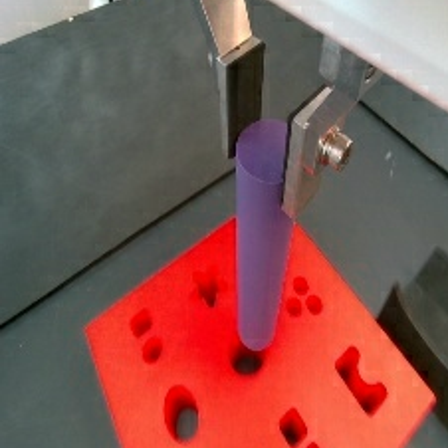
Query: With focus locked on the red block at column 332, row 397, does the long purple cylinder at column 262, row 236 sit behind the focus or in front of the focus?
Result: In front of the focus.
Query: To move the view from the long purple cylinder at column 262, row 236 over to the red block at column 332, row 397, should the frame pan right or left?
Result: Right.
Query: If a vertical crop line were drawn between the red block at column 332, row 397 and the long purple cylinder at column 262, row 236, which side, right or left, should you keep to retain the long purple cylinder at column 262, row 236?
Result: Left.
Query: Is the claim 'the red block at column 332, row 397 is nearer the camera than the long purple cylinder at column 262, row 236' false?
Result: Yes.
